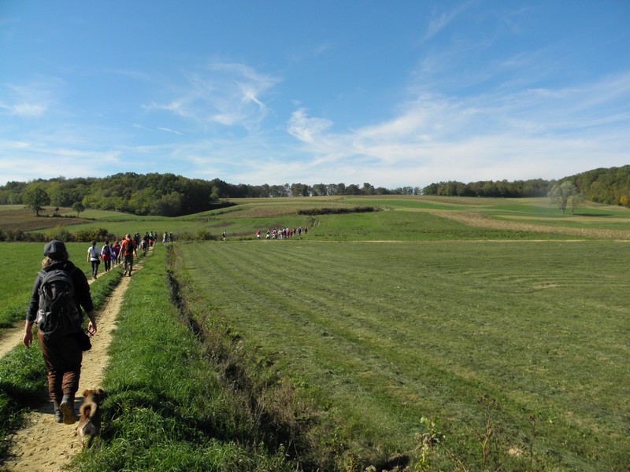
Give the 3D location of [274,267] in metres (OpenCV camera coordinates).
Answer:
(-2.49, 1.96, 22.94)

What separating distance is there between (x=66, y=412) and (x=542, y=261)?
89.1ft

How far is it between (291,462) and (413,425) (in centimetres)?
208

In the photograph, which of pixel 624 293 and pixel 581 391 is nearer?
pixel 581 391

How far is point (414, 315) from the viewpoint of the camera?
11.8 metres

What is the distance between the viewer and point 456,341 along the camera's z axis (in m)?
9.27

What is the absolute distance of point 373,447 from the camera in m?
5.11

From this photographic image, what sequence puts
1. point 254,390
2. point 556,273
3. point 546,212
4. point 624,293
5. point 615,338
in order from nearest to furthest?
1. point 254,390
2. point 615,338
3. point 624,293
4. point 556,273
5. point 546,212

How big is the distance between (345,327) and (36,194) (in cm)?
9194

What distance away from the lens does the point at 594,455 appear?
4949 millimetres

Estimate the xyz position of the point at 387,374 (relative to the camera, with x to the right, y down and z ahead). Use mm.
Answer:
(1420, 2739, 7348)

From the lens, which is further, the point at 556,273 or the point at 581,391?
the point at 556,273

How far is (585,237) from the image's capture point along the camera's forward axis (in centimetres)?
4275

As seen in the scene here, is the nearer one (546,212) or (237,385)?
(237,385)

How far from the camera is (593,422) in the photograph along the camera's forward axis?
5.71 meters

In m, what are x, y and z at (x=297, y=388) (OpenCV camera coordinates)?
(-0.32, 2.76, 6.76)

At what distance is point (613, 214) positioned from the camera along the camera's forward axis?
71.9m

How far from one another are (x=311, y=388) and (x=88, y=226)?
75.1 metres

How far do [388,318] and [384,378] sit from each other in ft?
14.4

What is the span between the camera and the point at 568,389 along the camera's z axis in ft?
22.2

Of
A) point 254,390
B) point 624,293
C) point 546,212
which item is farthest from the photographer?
point 546,212

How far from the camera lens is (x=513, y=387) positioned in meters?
6.82

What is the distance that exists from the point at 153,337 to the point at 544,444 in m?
7.04
